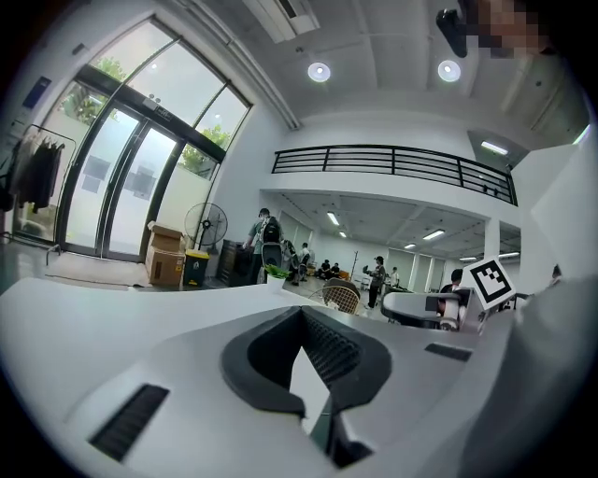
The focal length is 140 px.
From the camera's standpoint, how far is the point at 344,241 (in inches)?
225.09

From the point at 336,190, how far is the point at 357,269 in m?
3.93

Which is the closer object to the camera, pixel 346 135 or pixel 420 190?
pixel 420 190

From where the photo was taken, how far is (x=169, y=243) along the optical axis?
1.78 m

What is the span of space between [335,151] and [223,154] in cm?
257.8

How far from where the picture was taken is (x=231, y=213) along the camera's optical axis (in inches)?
115.66

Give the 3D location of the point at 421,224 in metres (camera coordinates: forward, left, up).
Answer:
(3.212, -3.441, 0.404)

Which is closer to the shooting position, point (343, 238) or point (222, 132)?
point (222, 132)

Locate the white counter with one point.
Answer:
(122, 297)

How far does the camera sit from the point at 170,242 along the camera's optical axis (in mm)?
1800

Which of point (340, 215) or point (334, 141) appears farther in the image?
point (340, 215)

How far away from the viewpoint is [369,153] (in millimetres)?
2619

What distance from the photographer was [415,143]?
86.08 inches

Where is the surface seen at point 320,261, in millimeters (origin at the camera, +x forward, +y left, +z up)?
(5959, -903, -988)

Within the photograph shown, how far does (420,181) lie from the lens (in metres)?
1.99

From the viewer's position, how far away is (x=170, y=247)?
1.77 meters

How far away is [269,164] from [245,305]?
12.885ft

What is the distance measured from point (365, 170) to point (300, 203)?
2.44 m
